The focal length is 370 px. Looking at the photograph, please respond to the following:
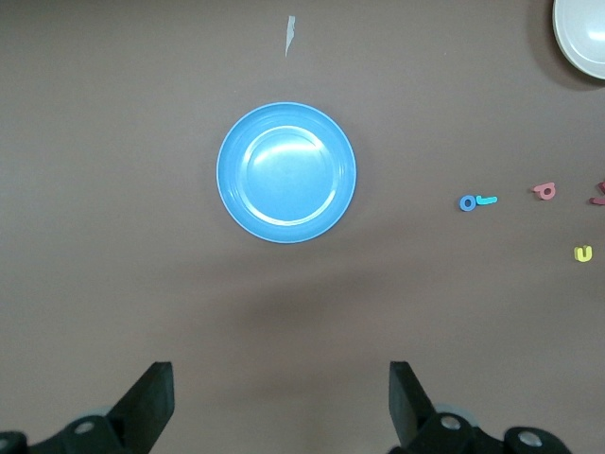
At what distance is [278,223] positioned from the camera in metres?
0.545

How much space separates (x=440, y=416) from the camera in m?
0.108

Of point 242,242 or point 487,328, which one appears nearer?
point 242,242

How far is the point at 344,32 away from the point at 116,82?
12.94 inches

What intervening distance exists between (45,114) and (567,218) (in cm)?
79.5

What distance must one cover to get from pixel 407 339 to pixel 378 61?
427 millimetres

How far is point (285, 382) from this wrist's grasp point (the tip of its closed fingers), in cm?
46.9

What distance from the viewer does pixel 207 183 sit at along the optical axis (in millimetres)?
539

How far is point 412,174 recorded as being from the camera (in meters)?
0.549

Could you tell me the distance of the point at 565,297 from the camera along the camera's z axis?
59.1 centimetres

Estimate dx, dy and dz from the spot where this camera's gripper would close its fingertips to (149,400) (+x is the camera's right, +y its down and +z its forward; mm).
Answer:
(-44, -3, -36)

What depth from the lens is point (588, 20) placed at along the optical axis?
0.515 metres

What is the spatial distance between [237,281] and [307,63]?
1.102 feet

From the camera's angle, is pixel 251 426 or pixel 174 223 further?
pixel 251 426

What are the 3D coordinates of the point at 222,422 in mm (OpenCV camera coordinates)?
(-137, 316, 602)

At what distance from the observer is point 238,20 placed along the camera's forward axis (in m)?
0.505

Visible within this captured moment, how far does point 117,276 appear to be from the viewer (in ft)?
1.824

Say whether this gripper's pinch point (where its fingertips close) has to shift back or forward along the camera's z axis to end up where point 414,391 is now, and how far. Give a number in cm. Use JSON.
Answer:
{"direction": "back", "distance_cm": 4.1}

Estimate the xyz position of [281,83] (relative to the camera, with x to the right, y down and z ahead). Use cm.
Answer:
(-3.5, -21.0, 52.1)

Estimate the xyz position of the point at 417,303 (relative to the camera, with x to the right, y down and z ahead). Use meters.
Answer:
(0.178, 0.114, 0.582)

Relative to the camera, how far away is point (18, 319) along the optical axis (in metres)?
0.560

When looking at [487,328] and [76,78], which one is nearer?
[76,78]

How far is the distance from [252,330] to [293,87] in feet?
1.222

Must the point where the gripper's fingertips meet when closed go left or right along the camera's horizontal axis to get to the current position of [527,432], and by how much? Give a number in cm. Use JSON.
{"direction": "right", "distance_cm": 7.0}

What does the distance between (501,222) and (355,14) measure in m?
0.378
